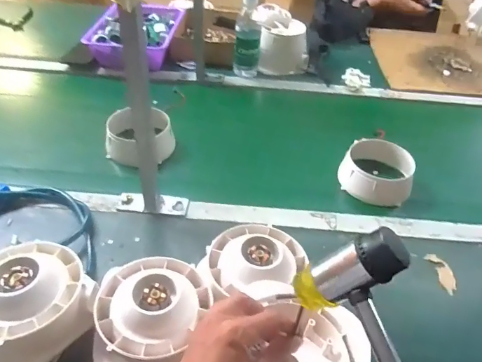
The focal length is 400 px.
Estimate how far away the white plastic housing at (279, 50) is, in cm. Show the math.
Edges: (292, 18), (292, 74)
True size ≈ 14.0 cm
Size in the image = 74 - 18 = 56 px
Depth = focal length * true size / size in the image = 400 * 14.0 / 56 = 100.0 cm
